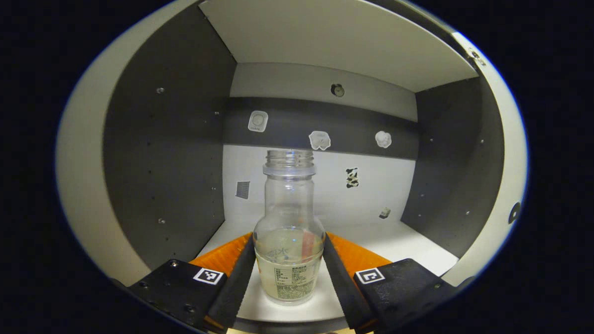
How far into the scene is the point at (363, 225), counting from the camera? 0.365 m
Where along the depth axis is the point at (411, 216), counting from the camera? 0.331 m
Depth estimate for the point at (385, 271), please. 0.061 m
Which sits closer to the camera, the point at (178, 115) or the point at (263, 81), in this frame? the point at (178, 115)
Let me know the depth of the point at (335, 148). 0.325 m
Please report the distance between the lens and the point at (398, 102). 0.320 m
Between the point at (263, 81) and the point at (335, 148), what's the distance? 0.228 m
